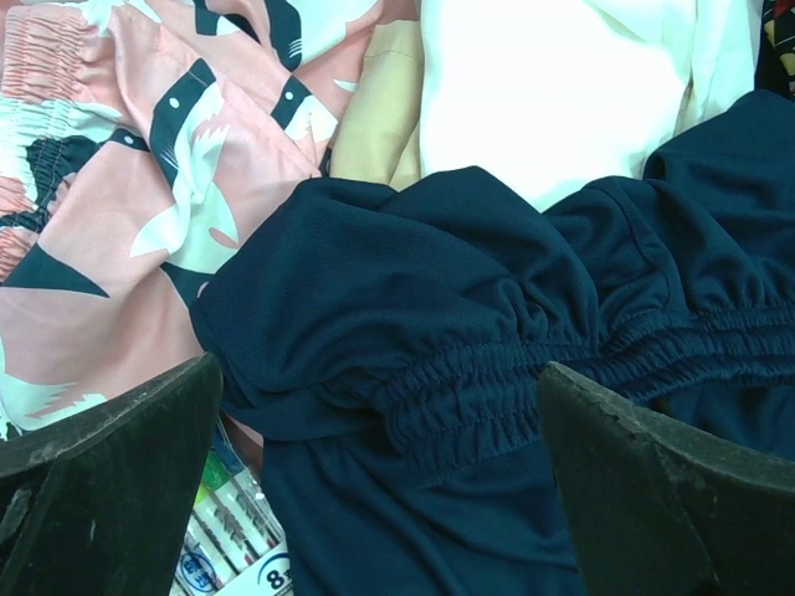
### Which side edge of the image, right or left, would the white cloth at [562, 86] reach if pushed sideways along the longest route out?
left

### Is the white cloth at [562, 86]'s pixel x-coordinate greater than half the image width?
yes

